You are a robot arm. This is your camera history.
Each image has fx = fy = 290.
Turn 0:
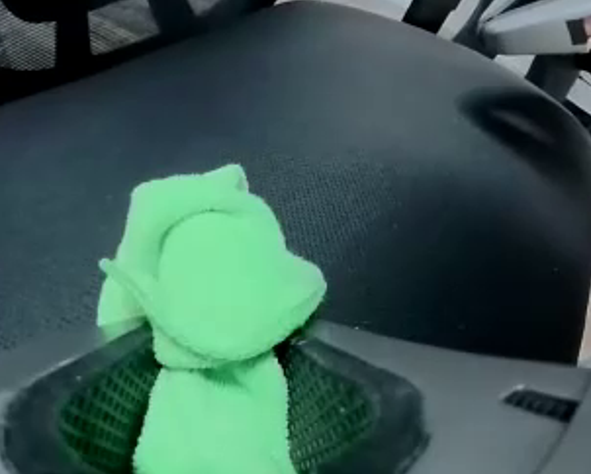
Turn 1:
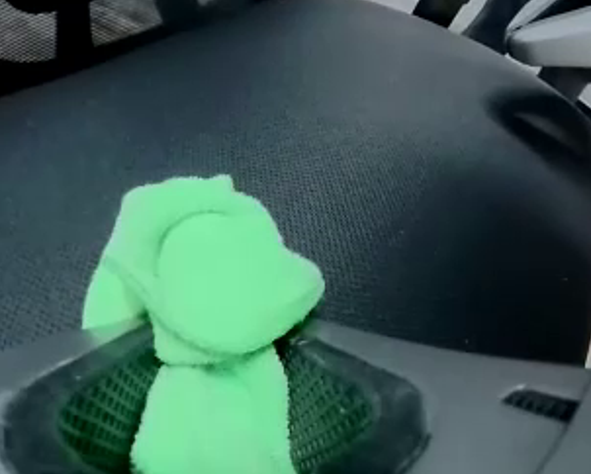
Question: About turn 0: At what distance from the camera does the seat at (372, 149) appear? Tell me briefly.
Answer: That's 0.194 m.

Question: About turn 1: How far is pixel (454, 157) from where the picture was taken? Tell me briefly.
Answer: It's roughly 0.188 m from the lens.

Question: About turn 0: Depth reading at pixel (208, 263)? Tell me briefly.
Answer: Looks like 0.100 m.

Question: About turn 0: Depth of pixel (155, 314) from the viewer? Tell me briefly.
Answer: 0.089 m.

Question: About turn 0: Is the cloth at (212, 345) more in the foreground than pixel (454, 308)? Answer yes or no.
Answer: Yes

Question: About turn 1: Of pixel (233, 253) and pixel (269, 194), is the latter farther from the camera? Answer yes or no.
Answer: Yes

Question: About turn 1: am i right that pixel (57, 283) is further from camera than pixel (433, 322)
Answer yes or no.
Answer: No

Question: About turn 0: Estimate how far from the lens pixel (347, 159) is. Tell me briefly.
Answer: 0.187 m, roughly.

